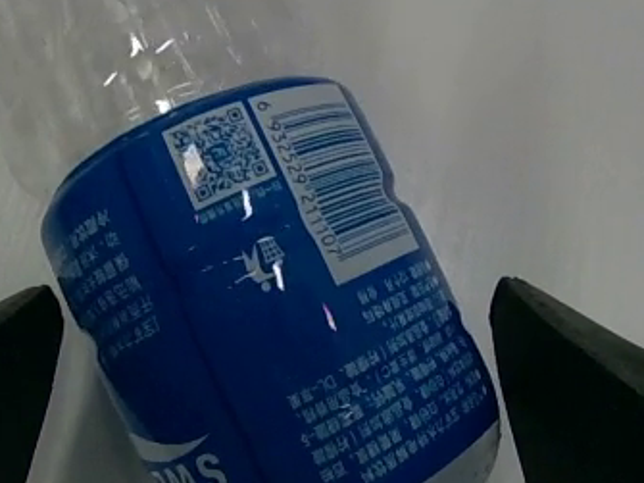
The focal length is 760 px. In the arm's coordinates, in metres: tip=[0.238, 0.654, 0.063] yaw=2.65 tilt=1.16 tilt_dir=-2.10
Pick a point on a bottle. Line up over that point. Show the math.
Bottle: at (260, 351)
Going straight down, the gripper lands at: (275, 298)
Error right in the picture ≈ -0.004 m
Error up in the picture ≈ -0.014 m
Picture right, in the arm's axes = (cos(yaw), sin(yaw)) = (cos(2.65), sin(2.65)) = (-0.882, 0.472)
Picture up, in the arm's axes = (-sin(yaw), cos(yaw)) = (-0.472, -0.882)
Move = error right × picture right + error up × picture up = -0.004 × (-0.882, 0.472) + (-0.014) × (-0.472, -0.882) = (0.010, 0.010) m
Target = tip + move = (0.238, 0.654) + (0.010, 0.010) = (0.248, 0.664) m
Distance to move = √(0.010² + 0.010²) = 0.014 m
Already lined up (within 0.02 m)? 0.014 < 0.02, so yes
